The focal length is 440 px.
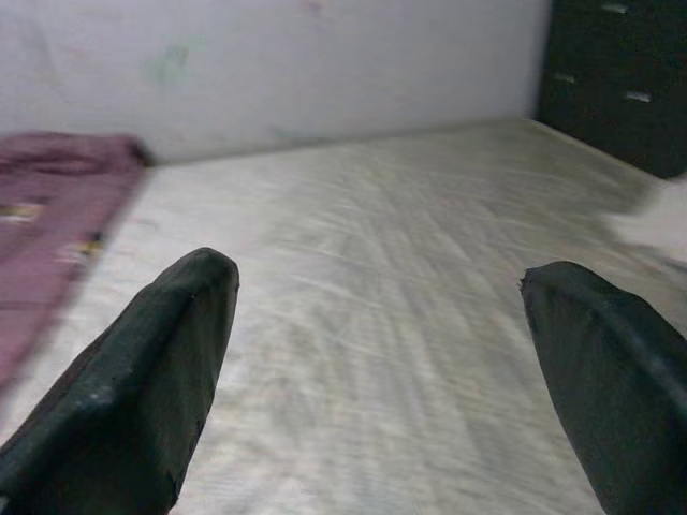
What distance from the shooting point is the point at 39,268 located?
2.839 feet

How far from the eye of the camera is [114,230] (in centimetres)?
102.8

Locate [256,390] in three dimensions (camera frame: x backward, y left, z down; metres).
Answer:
(-0.604, 0.120, 0.188)

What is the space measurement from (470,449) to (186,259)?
20.02 inches

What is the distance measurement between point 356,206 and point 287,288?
32.5 centimetres

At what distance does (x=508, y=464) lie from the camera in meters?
0.489

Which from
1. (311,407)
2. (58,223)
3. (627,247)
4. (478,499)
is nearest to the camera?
(478,499)

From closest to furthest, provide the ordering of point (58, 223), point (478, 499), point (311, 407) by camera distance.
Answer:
point (478, 499) → point (311, 407) → point (58, 223)

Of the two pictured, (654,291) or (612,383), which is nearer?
(612,383)

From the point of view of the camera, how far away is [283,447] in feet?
1.728

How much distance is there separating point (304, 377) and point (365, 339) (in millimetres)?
111

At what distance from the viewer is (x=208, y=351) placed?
0.085 meters

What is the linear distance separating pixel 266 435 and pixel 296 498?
9.1 cm

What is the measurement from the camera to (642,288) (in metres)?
0.738

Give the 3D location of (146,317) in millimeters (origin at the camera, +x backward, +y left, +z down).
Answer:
(-69, 31, 10)

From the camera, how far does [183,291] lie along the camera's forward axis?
2.98 inches

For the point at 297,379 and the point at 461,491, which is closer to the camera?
the point at 461,491

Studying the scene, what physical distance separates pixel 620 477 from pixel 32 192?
1416 millimetres

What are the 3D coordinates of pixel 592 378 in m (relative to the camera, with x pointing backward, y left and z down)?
(-0.078, -0.044, 0.022)

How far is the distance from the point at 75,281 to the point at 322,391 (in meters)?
0.567

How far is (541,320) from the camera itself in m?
0.098

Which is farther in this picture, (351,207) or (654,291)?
(351,207)

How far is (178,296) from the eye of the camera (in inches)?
2.92
